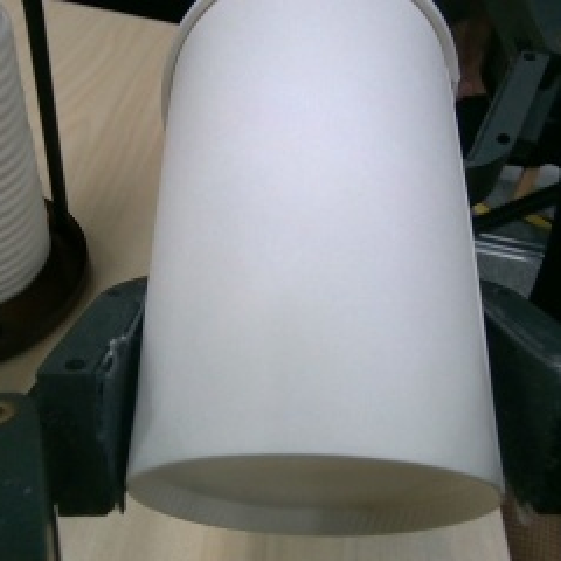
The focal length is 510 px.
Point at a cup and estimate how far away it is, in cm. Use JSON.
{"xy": [309, 269], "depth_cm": 6.2}
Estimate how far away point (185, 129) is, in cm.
8.2
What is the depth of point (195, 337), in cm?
6.4
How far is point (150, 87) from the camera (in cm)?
38.0
